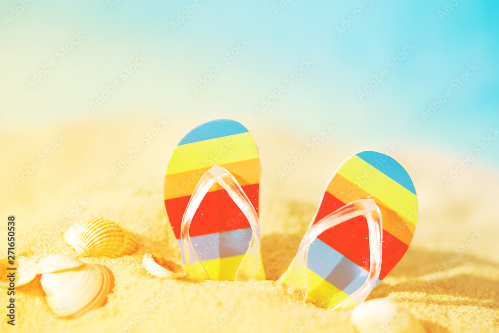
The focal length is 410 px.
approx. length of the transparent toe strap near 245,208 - 34 mm
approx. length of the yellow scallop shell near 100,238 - 23 mm
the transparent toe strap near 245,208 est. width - 23 mm
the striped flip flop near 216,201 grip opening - 29 mm
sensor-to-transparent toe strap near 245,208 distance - 119 mm
